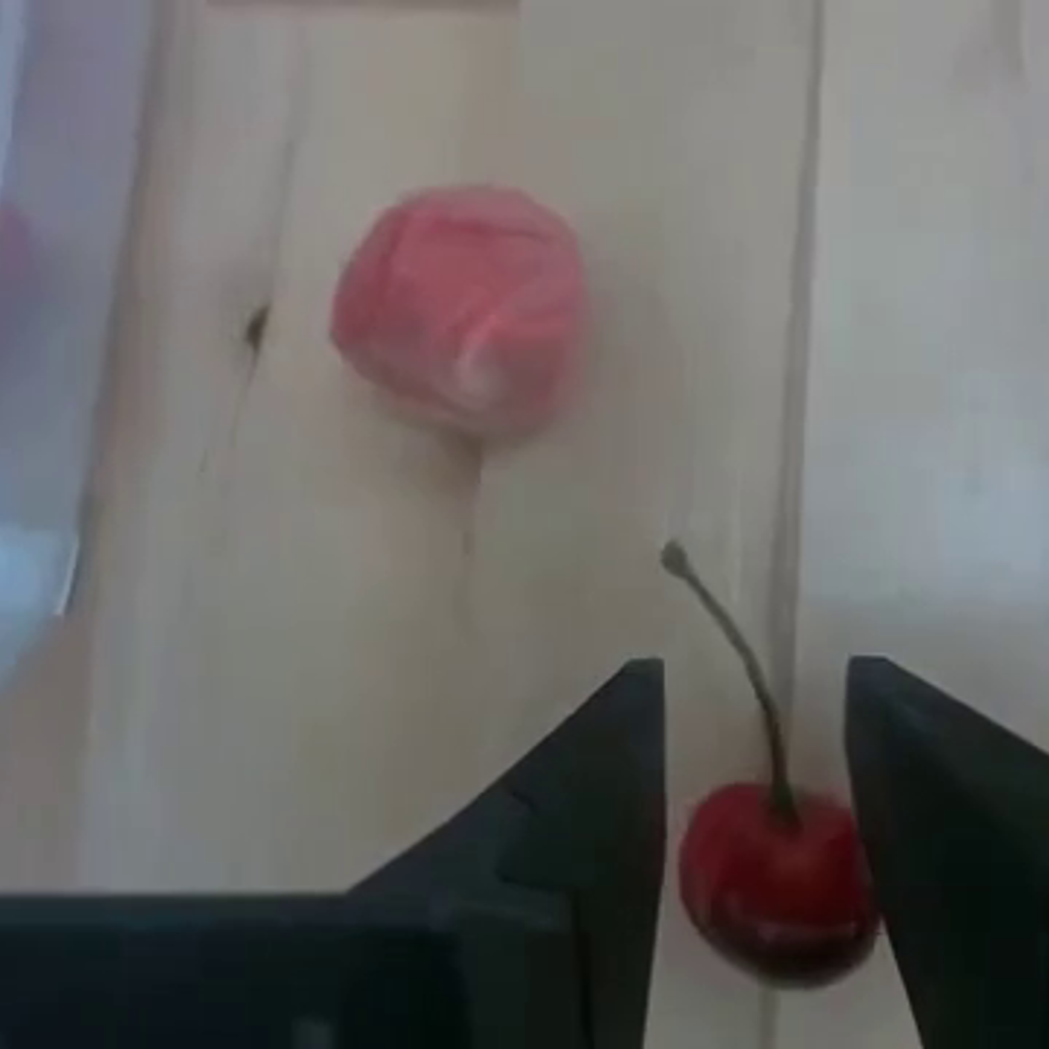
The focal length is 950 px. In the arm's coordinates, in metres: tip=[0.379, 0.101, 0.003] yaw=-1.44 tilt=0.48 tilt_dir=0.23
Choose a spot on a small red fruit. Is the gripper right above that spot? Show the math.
Small red fruit: pixel (770, 855)
Where the gripper would land: (755, 686)
Gap right in the image ≈ 0.001 m
Gap up in the image ≈ -0.018 m
Image right, in the arm's axes = (cos(yaw), sin(yaw)) = (cos(-1.44), sin(-1.44)) = (0.130, -0.991)
Image up, in the arm's axes = (-sin(yaw), cos(yaw)) = (0.991, 0.130)
Move = gap right · image right + gap up · image up = 0.001 · (0.130, -0.991) + (-0.018) · (0.991, 0.130) = (-0.018, -0.003) m
New position = tip + move = (0.379, 0.101) + (-0.018, -0.003) = (0.361, 0.098) m
Length of the move = √((-0.018)² + (-0.003)²) = 0.018 m
Lined up (within 0.02 m)? 0.018 < 0.02, so yes
